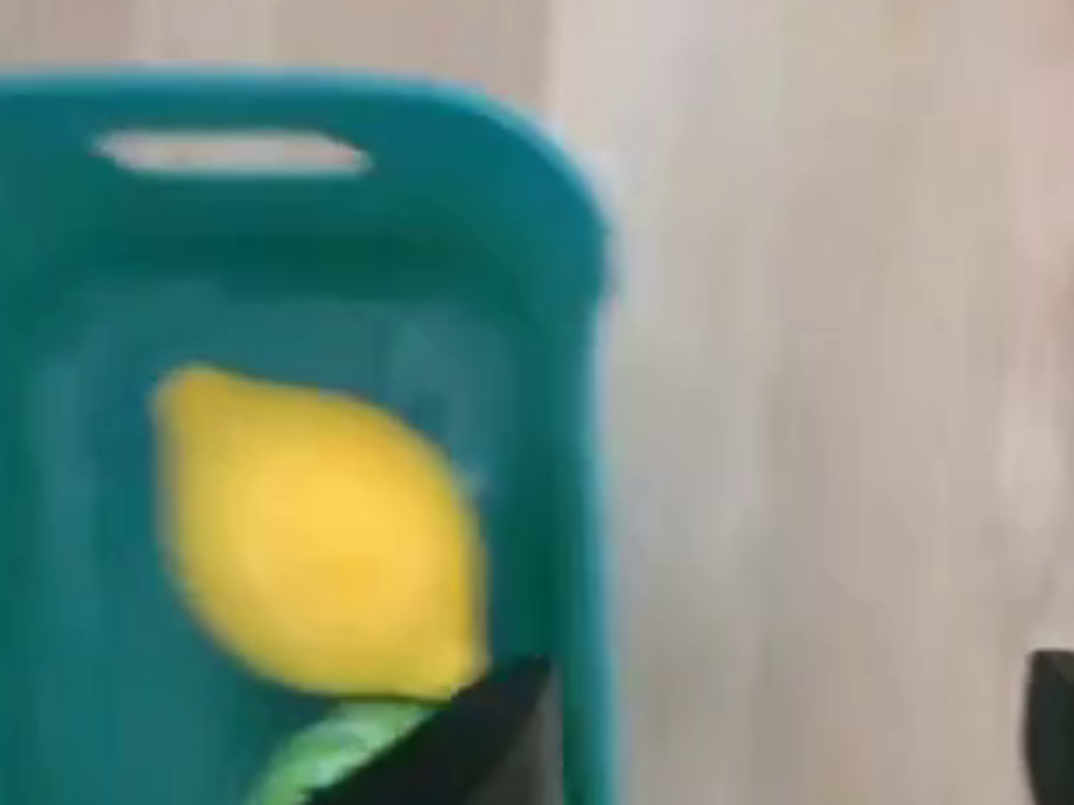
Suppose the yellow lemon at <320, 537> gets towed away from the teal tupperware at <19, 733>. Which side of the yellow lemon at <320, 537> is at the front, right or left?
right
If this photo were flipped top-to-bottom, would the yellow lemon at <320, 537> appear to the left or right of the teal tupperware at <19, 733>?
right
